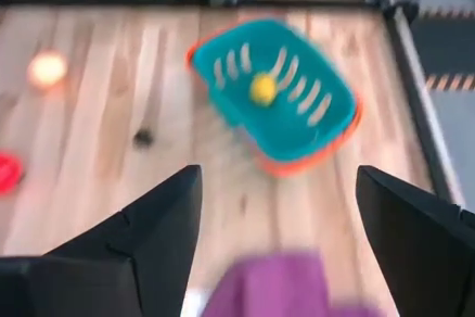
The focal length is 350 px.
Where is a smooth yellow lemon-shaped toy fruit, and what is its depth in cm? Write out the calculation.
Location: (262, 87)
Edges: (258, 104), (268, 75)
Apparent span = √((268 - 258)² + (104 - 75)²) = 31 px
True span ≈ 4.8 cm
Distance from the camera = focal length · true span / apparent span = 350 · 4.8 / 31 = 54.2 cm
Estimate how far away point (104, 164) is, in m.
0.51
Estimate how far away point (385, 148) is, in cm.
55.2
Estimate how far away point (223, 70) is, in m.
0.57
